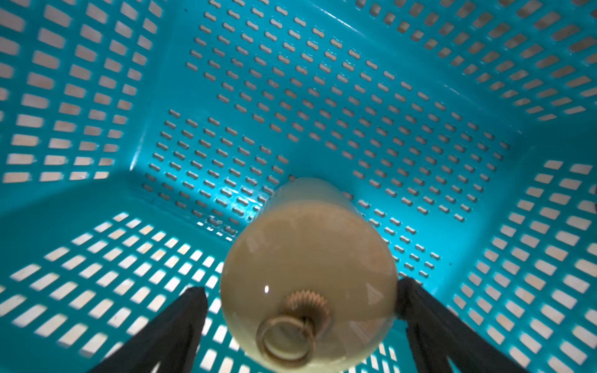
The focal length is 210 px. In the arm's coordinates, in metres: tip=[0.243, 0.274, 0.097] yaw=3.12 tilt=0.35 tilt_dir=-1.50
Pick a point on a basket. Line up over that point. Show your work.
Basket: pixel (168, 106)
Going straight down, the gripper lands at: (300, 303)
Error right in the picture ≈ -0.109 m
Error up in the picture ≈ 0.099 m
Picture right, in the arm's axes = (cos(yaw), sin(yaw)) = (cos(3.12), sin(3.12)) = (-1.000, 0.022)
Picture up, in the arm's axes = (-sin(yaw), cos(yaw)) = (-0.022, -1.000)
Move = error right * picture right + error up * picture up = -0.109 * (-1.000, 0.022) + 0.099 * (-0.022, -1.000) = (0.107, -0.101) m
Goal = tip + move = (0.243, 0.274) + (0.107, -0.101) = (0.350, 0.173) m
Length of the move = sqrt(0.107^2 + (-0.101)^2) = 0.147 m
Lined up before the move (within 0.02 m)? 0.147 >= 0.02, so no
